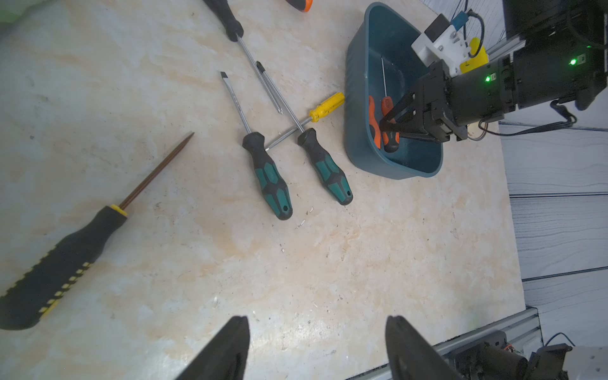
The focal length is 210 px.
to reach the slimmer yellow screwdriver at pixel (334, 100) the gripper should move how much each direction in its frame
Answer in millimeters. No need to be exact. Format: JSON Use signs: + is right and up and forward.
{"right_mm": 36, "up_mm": 69, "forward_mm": 284}
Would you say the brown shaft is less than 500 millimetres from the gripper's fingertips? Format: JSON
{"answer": true}
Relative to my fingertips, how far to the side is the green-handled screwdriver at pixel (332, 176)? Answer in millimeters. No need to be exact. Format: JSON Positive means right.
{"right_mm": 29}
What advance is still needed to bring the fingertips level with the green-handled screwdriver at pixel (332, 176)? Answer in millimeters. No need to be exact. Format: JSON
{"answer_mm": 200}
